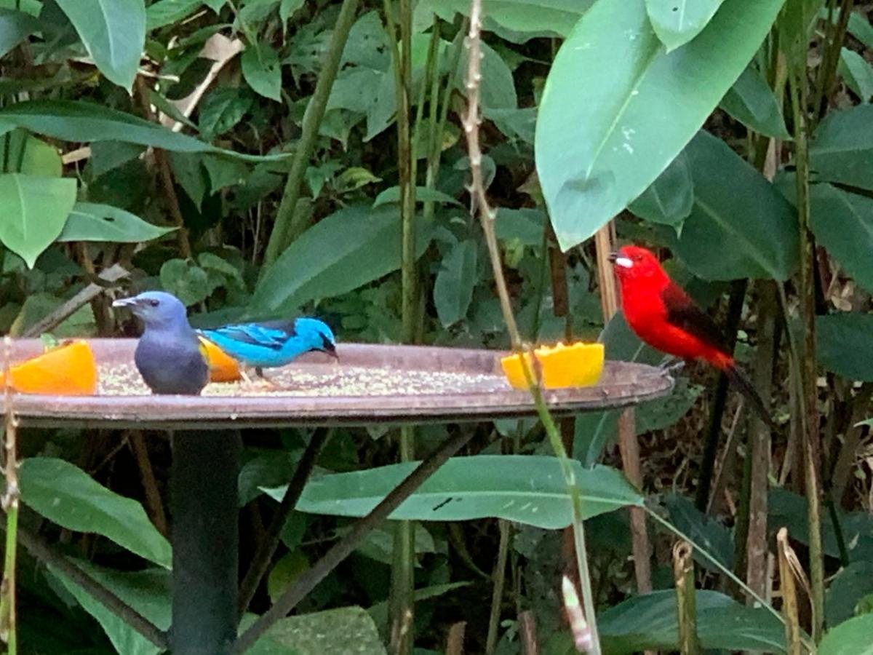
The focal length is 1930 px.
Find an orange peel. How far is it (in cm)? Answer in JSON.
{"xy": [558, 366], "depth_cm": 135.3}
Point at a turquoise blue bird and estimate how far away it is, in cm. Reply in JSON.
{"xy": [272, 340], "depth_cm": 147.5}
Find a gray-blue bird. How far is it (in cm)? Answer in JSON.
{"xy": [167, 345], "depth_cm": 136.5}
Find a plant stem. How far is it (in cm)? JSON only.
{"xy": [807, 348], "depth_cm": 178.4}
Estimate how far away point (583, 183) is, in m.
1.254
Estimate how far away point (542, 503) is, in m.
1.772
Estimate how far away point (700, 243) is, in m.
1.844
